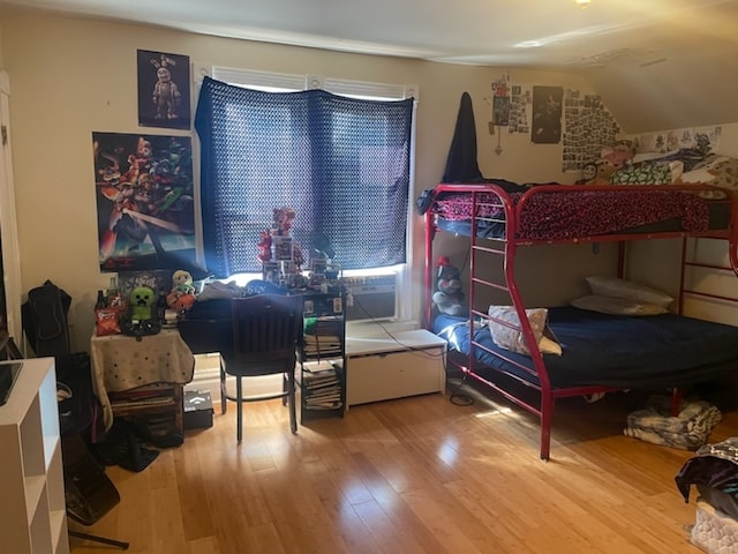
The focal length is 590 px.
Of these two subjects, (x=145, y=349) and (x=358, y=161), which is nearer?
(x=145, y=349)

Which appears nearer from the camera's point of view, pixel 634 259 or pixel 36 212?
pixel 36 212

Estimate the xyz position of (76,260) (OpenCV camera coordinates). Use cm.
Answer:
(-169, -10, 338)

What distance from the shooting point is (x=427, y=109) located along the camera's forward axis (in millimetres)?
4176

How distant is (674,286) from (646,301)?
0.37 m

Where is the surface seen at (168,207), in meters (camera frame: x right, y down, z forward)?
(-1.21, -0.42, 3.54)

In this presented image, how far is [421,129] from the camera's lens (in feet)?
13.7

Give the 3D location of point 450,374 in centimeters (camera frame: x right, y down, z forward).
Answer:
(60, 72, 435)

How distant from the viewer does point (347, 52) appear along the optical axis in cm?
387

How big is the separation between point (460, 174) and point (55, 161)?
8.54 feet

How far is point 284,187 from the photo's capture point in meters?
3.81

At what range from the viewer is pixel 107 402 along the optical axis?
9.86ft

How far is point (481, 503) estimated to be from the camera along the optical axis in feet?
8.84

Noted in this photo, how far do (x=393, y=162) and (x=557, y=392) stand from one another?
191 cm

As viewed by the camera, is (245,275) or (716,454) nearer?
(716,454)

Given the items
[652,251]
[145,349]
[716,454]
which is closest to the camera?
[716,454]

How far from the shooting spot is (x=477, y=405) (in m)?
3.83

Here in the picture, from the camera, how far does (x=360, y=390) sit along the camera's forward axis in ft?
12.3

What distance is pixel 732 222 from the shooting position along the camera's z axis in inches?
151

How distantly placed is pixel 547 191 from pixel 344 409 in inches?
70.0

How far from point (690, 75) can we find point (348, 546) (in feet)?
11.7

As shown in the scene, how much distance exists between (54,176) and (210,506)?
201 centimetres

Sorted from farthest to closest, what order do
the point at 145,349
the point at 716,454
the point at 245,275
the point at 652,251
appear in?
1. the point at 652,251
2. the point at 245,275
3. the point at 145,349
4. the point at 716,454
